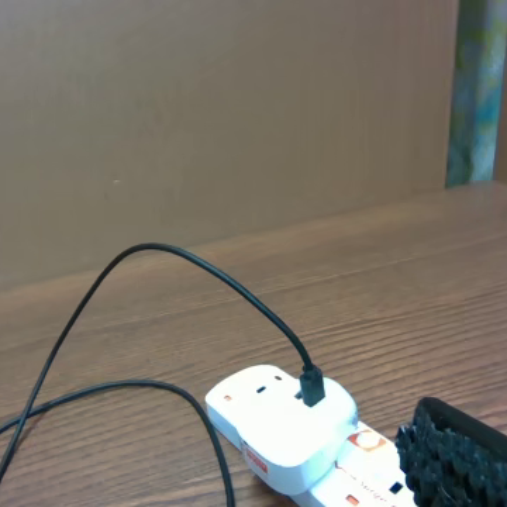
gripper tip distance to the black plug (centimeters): 18
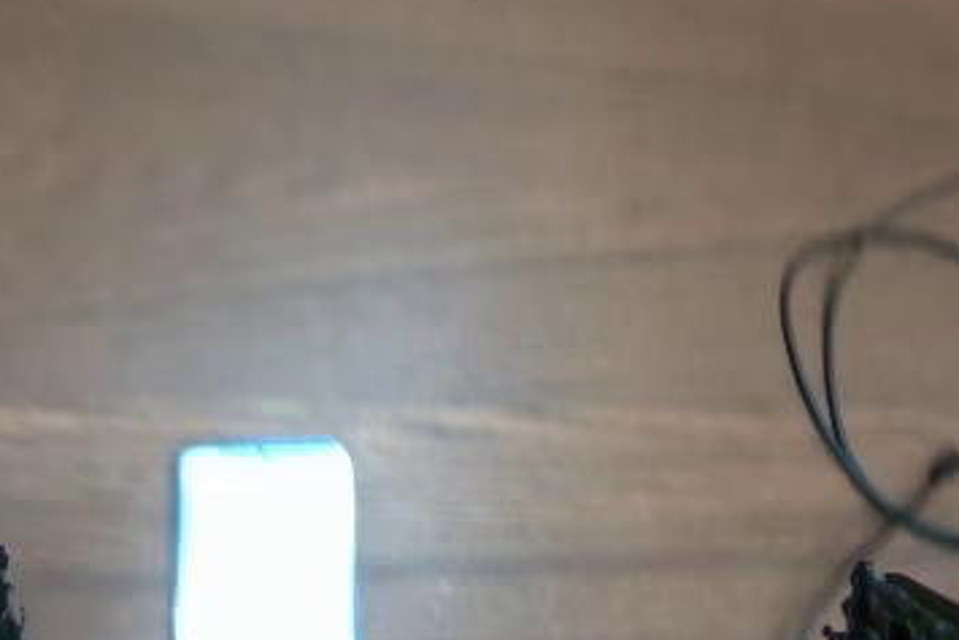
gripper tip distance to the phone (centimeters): 31
